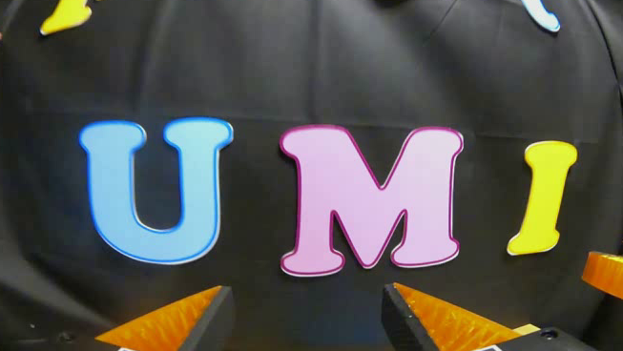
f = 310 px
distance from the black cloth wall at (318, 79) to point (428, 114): 21.8 centimetres
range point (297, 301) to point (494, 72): 65.8 centimetres
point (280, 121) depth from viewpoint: 51.7 centimetres
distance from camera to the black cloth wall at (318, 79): 52.2 centimetres
